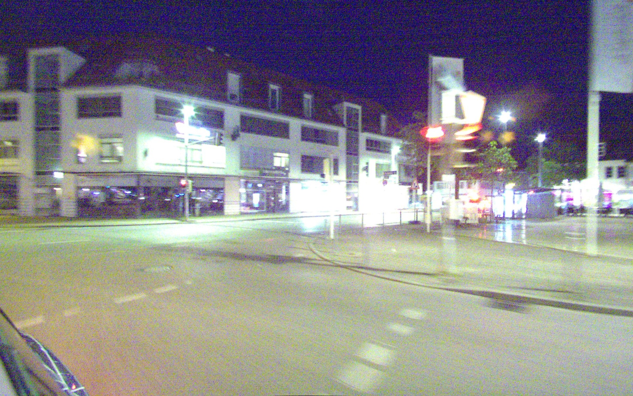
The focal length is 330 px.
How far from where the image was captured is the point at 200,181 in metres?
29.1

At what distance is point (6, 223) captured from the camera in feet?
74.5

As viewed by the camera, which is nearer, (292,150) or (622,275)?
(622,275)

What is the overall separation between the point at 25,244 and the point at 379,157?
40.3 metres

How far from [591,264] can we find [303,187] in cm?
3371

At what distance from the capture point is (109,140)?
26.1 meters

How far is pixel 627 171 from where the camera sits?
146 feet

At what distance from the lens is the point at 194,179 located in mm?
28635

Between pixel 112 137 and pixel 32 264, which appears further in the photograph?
pixel 112 137

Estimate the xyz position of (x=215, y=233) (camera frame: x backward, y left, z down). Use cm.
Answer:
(-1648, 480, 176)

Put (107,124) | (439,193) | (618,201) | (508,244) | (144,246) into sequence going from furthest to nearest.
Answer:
(439,193) > (618,201) > (107,124) > (144,246) > (508,244)

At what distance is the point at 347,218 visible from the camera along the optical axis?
33.5 metres

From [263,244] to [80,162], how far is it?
74.6 ft

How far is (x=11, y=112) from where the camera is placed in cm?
2745

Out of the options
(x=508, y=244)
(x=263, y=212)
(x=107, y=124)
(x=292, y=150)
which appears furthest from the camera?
(x=292, y=150)

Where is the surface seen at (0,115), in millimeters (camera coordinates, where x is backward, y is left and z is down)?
(-27468, 26018, -6648)

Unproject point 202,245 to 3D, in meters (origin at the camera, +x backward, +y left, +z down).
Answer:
(-12.07, 3.99, 1.73)

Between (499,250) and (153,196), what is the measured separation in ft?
122

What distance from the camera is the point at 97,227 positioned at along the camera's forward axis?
67.4 feet

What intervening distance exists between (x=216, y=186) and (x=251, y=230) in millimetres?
13538

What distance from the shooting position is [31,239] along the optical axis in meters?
13.6

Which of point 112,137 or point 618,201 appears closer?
point 112,137

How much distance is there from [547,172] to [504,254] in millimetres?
33357
